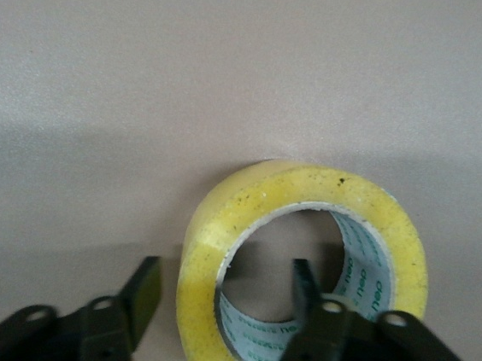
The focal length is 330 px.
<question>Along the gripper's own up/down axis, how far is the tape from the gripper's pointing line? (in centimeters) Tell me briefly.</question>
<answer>Around 1.3 cm up, I think.</answer>
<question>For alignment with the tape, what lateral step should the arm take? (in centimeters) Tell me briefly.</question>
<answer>From here, 7.1 cm to the right.</answer>
